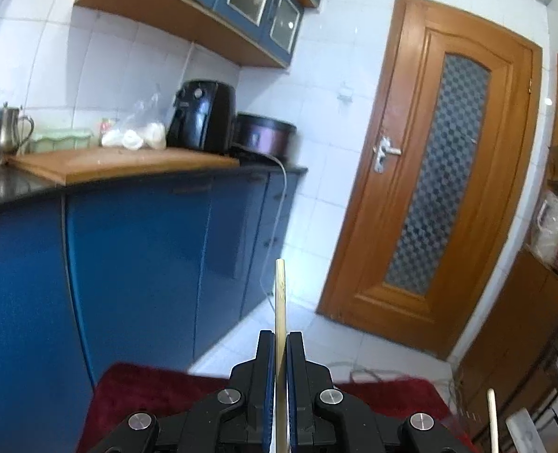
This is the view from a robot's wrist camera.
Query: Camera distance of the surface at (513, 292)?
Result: about 97.8 centimeters
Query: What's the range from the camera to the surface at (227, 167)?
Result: about 83.8 centimeters
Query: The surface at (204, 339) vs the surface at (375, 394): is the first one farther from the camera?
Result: yes
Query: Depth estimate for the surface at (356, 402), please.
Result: about 6.9 centimeters
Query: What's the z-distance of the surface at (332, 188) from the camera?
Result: about 149.3 centimeters
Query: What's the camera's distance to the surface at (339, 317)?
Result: about 156.5 centimeters
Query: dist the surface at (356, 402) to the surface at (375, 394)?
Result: about 42.2 centimeters
